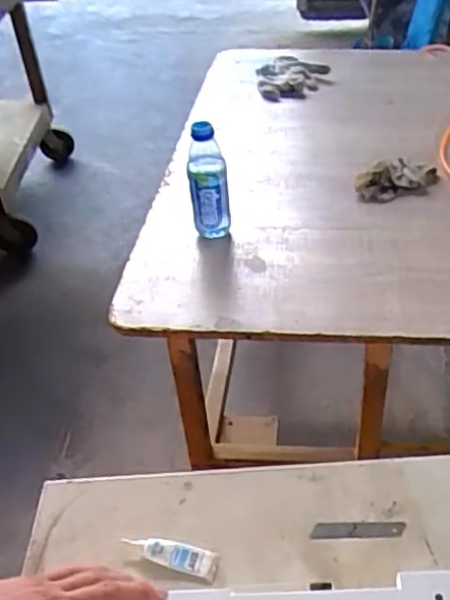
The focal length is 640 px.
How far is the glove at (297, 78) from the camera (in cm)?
167.1
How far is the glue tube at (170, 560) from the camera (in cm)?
67.9
